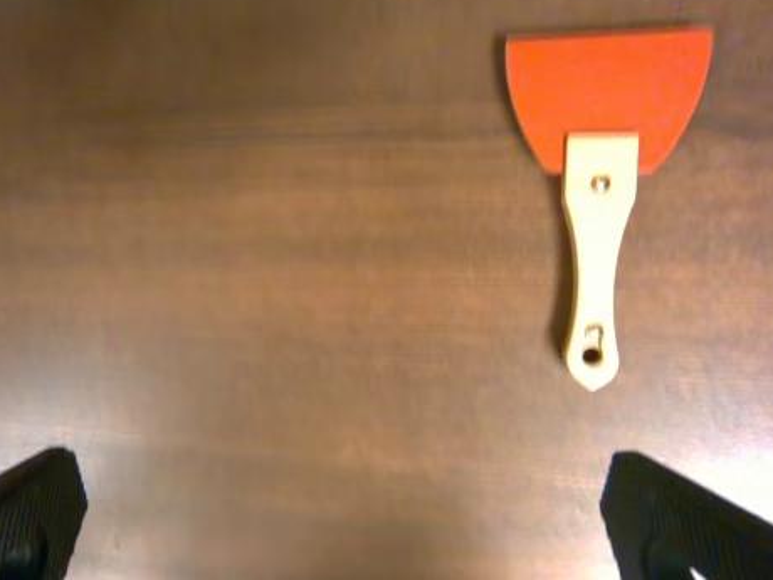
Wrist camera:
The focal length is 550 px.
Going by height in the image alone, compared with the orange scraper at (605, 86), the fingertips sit lower.
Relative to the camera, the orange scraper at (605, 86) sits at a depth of 279 millimetres.
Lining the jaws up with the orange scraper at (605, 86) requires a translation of 137 millimetres to the right and 44 millimetres up.
